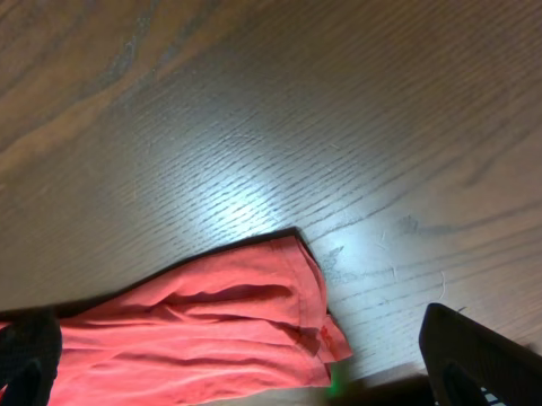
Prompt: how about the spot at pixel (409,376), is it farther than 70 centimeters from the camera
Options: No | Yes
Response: No

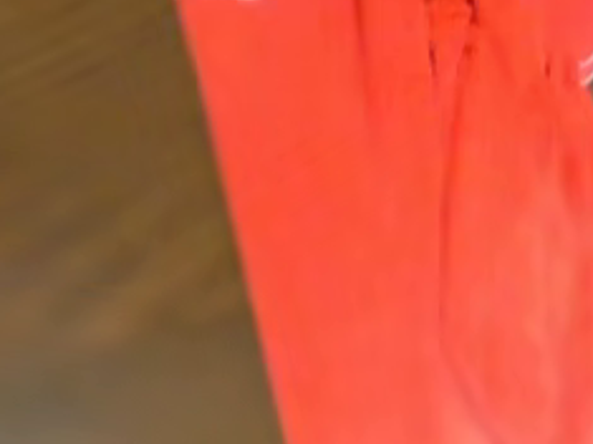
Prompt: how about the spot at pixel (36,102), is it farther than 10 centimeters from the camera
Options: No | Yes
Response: Yes

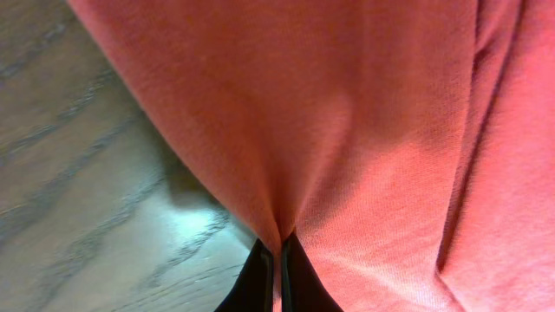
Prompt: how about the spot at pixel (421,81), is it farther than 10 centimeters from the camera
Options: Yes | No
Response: No

